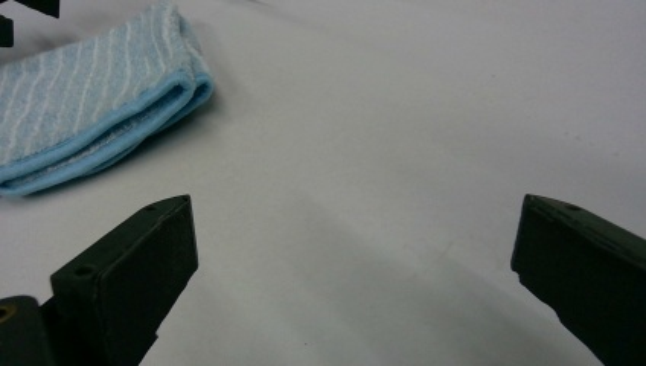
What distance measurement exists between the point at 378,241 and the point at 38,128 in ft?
0.690

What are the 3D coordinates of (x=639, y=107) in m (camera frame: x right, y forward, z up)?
(0.146, 0.152, 0.035)

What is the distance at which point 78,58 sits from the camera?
0.248 m

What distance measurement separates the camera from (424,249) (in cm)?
13.2

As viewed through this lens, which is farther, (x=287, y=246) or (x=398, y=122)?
(x=398, y=122)

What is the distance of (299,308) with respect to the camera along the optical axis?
0.127 metres

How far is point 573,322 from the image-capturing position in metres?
0.073

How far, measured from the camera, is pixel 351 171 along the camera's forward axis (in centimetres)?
16.1

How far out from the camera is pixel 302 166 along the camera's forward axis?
0.169m

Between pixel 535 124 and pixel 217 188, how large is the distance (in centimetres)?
16.0

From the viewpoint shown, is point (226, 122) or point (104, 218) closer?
point (104, 218)

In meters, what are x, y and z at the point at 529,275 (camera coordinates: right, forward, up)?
(0.053, 0.084, -0.024)

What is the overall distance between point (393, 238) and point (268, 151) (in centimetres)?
8.3

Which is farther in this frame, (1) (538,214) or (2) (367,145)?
(2) (367,145)

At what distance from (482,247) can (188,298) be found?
0.120 m

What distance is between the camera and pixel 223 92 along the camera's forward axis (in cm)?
22.1

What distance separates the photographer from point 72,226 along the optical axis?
0.575 ft

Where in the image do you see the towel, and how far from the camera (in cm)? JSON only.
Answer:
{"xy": [92, 98], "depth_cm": 20.7}
